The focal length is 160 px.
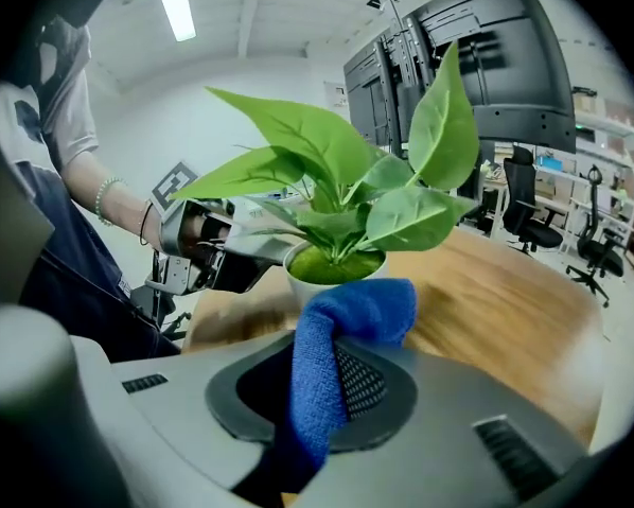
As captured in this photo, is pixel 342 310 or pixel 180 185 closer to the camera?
pixel 342 310

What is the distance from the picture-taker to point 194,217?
14.6cm

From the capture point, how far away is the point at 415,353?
6.6cm

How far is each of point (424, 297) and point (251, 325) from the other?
228 mm

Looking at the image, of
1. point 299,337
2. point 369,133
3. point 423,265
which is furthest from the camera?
point 369,133

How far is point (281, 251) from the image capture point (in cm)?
17.1

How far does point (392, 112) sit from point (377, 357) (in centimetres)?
84.0

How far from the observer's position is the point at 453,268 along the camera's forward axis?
20.9 centimetres

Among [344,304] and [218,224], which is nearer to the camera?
[344,304]

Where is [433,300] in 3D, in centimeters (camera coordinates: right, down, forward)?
(14.5, 5.9, 17.0)

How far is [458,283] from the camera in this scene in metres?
0.180

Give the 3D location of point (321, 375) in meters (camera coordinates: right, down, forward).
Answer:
(0.002, 0.066, 0.074)

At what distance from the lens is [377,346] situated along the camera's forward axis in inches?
3.12

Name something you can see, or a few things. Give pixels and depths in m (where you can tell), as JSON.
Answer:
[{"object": "blue cloth", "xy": [344, 325], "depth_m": 0.099}, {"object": "small white flower pot", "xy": [304, 285]}]

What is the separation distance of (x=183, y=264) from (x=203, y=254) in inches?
1.11

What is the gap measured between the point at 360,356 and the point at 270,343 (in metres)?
0.051

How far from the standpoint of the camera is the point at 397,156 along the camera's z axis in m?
0.592

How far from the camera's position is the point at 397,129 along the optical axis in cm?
54.0
